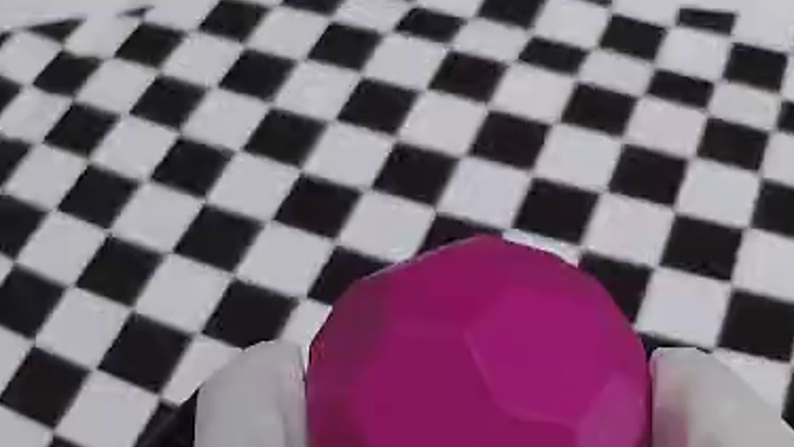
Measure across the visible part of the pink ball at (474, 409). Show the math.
Real size ≈ 3.6 cm
Opposite edges: (308, 409), (648, 409)
Size in pixels = 648 - 308 = 340 px
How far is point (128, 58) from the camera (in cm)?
34.2
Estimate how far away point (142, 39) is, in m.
0.349
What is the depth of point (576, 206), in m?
0.312
